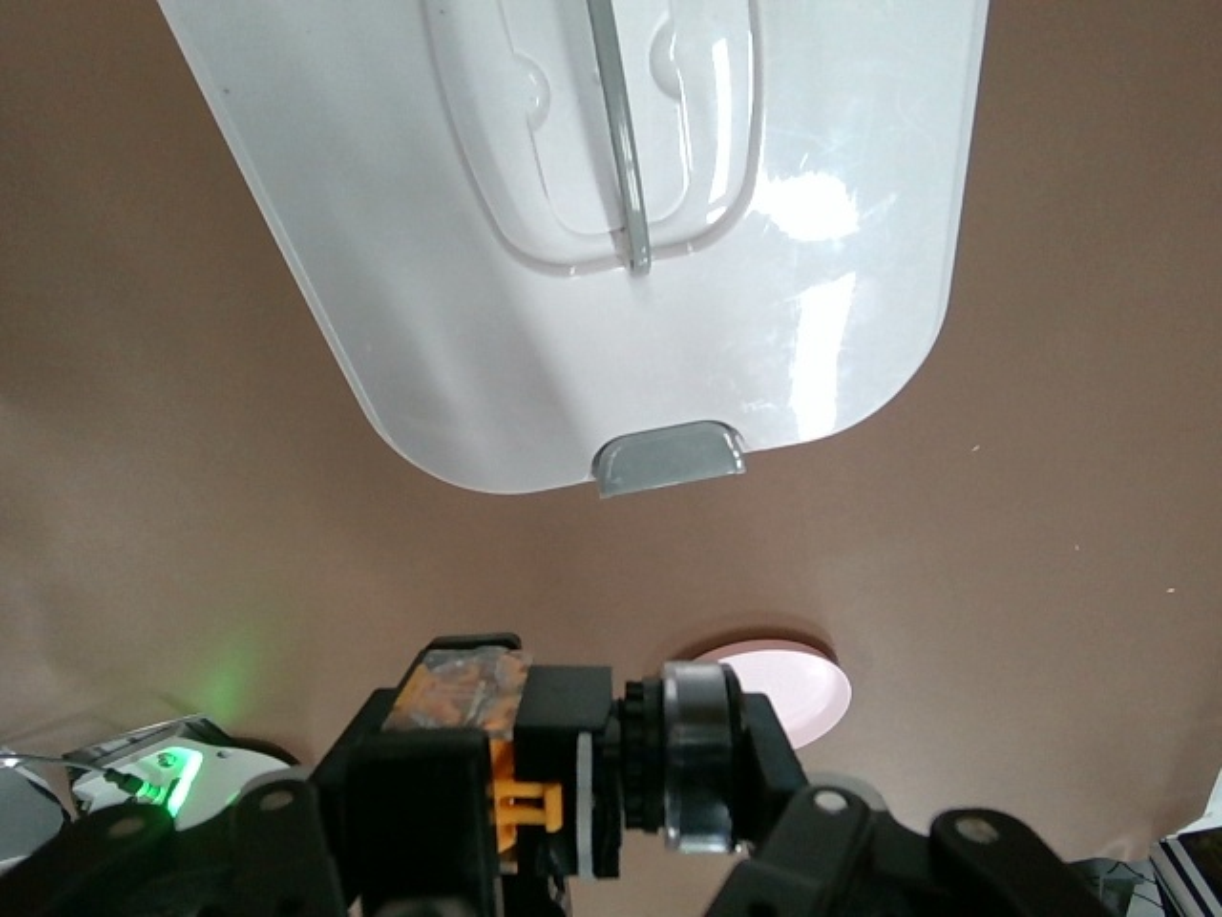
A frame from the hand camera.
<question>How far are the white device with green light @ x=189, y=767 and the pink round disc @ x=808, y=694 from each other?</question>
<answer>581 mm</answer>
